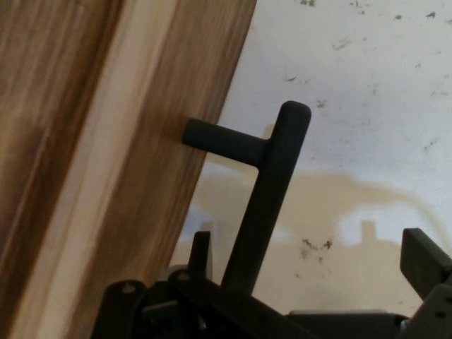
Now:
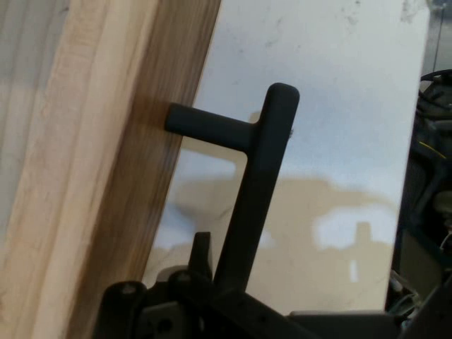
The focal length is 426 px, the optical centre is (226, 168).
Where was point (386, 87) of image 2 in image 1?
out of view
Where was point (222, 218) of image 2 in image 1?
out of view
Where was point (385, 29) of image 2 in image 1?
out of view
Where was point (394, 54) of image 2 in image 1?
out of view
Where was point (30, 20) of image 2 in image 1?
out of view
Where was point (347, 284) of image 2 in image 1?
out of view
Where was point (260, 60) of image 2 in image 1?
out of view
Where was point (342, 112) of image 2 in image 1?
out of view
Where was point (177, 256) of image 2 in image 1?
out of view
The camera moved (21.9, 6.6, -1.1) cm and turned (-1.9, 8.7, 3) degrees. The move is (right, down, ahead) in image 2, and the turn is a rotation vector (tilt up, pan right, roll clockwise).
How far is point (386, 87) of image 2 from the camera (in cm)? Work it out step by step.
Same point in image 1: out of view, so can't triangulate
Estimated depth ≈ 25.1 cm
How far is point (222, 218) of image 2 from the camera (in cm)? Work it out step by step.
Same point in image 1: out of view, so can't triangulate
Estimated depth ≈ 25.6 cm
